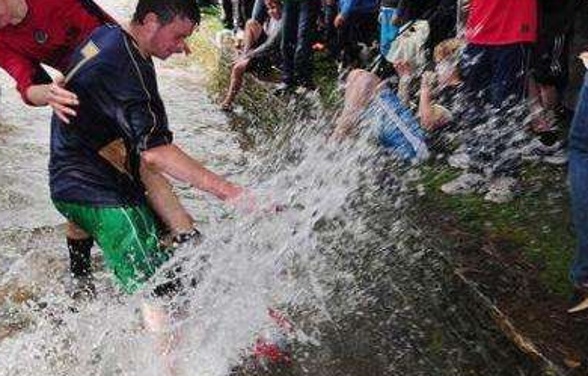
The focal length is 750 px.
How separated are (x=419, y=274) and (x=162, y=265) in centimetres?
156

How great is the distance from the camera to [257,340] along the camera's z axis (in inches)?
148

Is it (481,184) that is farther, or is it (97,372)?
(481,184)

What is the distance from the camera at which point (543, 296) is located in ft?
11.3

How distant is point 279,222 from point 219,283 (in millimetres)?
1090

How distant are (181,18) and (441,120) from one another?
310 cm

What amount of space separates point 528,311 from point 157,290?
5.13 ft

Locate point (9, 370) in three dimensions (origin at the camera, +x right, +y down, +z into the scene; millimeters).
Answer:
(-1315, 844, 3422)

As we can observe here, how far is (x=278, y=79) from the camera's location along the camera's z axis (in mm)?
9237

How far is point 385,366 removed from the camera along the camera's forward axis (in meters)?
3.68

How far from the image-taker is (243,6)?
1201cm

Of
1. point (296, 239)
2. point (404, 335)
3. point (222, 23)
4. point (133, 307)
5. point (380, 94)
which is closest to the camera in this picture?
point (133, 307)

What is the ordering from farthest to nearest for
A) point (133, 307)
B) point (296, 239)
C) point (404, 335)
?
point (296, 239) → point (404, 335) → point (133, 307)

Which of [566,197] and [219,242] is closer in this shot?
[219,242]

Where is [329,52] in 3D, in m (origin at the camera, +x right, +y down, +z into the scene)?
(0.46, -1.80, 9.99)

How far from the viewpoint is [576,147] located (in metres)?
3.03

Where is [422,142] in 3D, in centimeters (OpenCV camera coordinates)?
(91, -33, 549)

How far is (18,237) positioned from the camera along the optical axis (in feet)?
16.9

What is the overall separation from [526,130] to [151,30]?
3.33m

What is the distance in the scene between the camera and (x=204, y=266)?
340cm

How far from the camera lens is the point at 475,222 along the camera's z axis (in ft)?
14.2

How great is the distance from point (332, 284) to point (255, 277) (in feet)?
2.45

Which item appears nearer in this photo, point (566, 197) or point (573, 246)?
point (573, 246)
